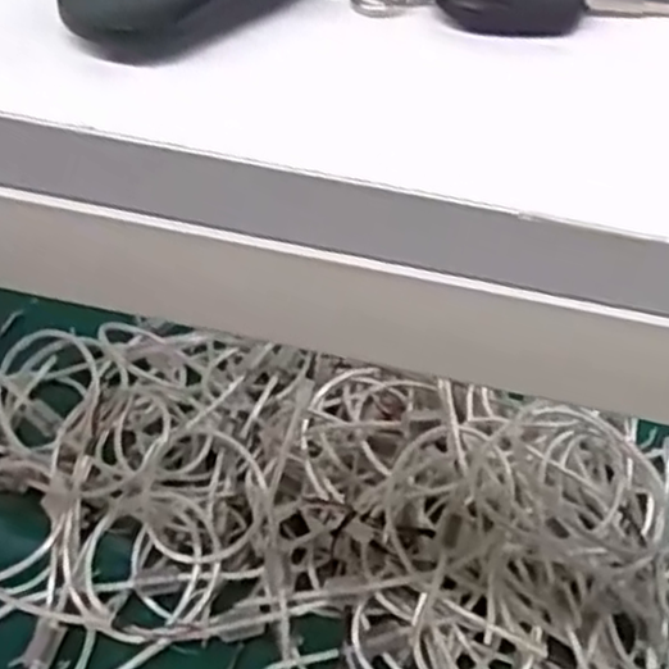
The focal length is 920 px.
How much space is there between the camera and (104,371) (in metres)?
0.65

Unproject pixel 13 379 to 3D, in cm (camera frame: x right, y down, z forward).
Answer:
(-22.2, 3.2, 63.4)

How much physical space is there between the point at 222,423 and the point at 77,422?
0.10m

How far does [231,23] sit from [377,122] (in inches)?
1.60

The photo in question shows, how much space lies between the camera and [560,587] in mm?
508

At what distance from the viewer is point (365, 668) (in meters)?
0.53

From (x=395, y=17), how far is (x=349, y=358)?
0.42 m

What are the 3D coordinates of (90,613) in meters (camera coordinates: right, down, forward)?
(-0.143, 0.164, 0.537)

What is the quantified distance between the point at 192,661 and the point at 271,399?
167 millimetres

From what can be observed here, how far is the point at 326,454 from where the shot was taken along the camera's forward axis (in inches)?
22.48

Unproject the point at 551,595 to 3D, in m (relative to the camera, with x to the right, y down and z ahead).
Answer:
(0.121, 0.146, 0.510)

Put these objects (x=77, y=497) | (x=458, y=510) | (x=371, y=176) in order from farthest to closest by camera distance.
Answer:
1. (x=77, y=497)
2. (x=458, y=510)
3. (x=371, y=176)

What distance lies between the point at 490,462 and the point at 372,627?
12.1 centimetres

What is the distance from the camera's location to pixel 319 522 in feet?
1.84

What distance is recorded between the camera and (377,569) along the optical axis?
54.0cm

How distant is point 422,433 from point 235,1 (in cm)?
36.1

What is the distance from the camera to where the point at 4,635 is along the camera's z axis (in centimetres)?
53.8

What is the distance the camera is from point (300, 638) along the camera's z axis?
1.790ft

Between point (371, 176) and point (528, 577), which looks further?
point (528, 577)

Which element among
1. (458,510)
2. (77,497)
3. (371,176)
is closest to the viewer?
(371,176)

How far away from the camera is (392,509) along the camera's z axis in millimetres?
536

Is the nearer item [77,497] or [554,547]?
[554,547]
